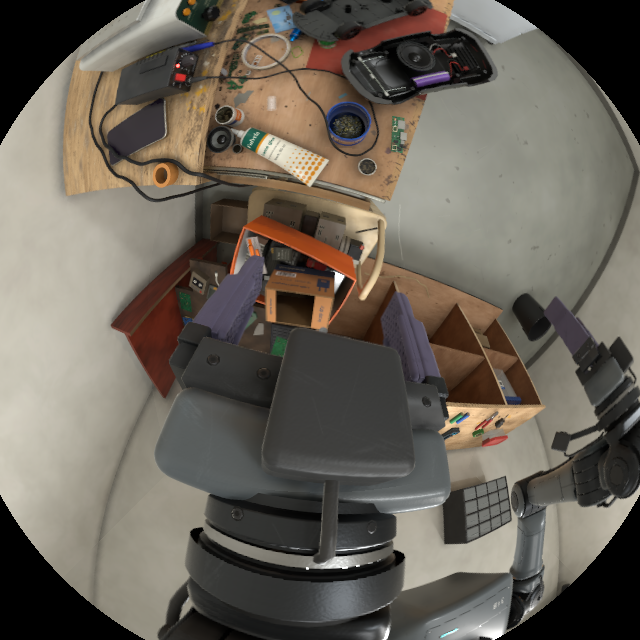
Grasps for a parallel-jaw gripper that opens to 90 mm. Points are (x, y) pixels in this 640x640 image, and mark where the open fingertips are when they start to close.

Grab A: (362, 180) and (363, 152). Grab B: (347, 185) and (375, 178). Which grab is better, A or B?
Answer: A

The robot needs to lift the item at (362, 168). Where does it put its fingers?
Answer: [[364, 180], [369, 153]]

